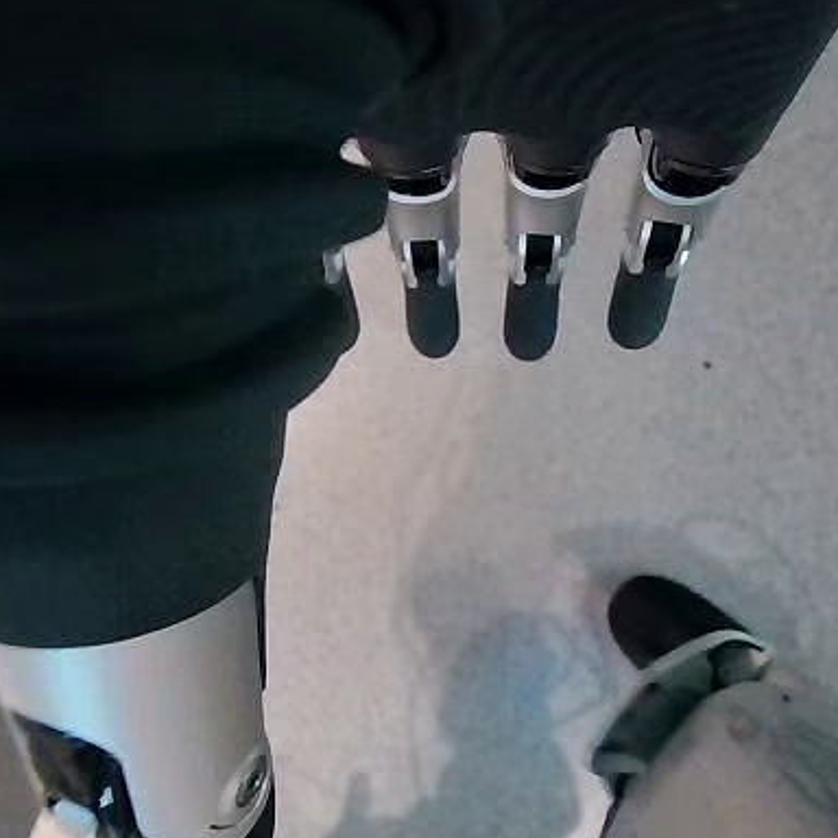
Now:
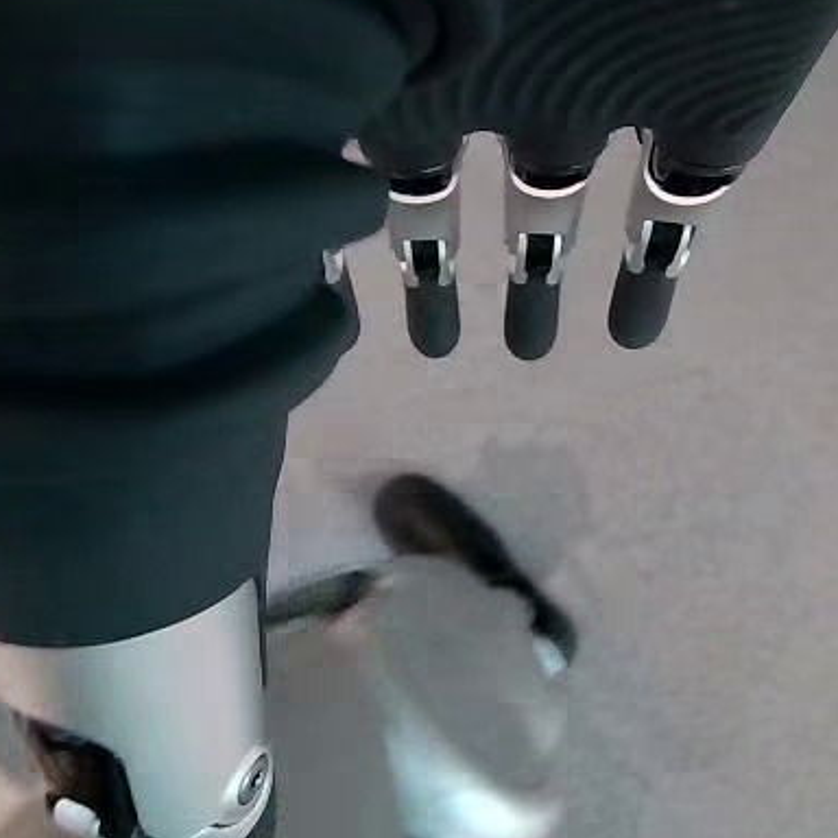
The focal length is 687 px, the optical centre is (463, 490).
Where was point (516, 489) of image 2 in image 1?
[770, 581]
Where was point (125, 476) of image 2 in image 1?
on the gripper
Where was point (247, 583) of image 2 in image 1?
on the gripper
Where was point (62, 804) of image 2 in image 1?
on the gripper
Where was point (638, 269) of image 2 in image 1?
on the gripper
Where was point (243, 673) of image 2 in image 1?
on the gripper
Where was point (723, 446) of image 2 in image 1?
out of view
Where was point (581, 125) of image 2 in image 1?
on the gripper
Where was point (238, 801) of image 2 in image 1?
on the gripper
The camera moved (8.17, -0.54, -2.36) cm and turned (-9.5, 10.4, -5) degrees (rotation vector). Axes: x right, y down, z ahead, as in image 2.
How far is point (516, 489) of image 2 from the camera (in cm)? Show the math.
Same point in image 1: (770, 581)
Lens distortion: small
Corrected for the turn = (770, 581) rotated by (9.5, -10.4, 5) degrees = (624, 484)
Parallax in x = 624 - 516 = 108 px
Pixels from centre = 624 - 463 = 161 px
Depth = (focal length · move right - pixels from centre · move ahead) / parallax = (687 · 8.17 - 161 · (-2.36)) / 108 = (5612.79 - (-379.96)) / 108 = 5992.75 / 108 = 55.5 cm
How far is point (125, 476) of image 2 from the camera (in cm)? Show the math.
Same point in image 1: it moves with the camera, so can't triangulate
Estimated depth ≈ 6.4 cm
